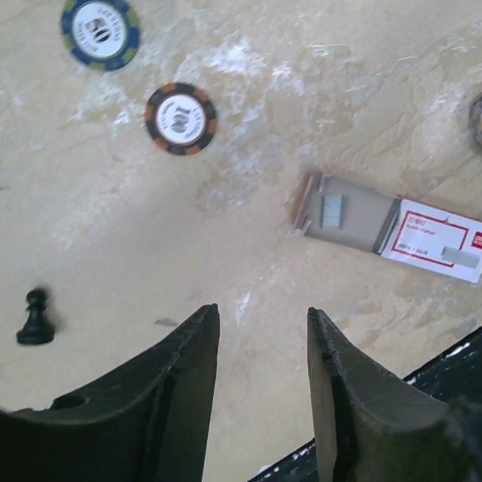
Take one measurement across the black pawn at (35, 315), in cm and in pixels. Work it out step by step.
True size ≈ 3.3 cm
Opposite edges: (35, 289), (35, 344)
Size in the image = 344 - 289 = 55 px
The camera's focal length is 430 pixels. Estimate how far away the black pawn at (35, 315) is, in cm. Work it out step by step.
Distance from the camera = focal length · true size / size in the image = 430 · 3.3 / 55 = 25.8 cm
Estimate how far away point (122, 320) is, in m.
0.278
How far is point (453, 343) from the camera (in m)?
0.306
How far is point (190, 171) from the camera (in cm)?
25.3
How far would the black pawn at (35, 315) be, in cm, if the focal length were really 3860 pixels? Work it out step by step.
Distance from the camera = focal length · true size / size in the image = 3860 · 3.3 / 55 = 231.6 cm
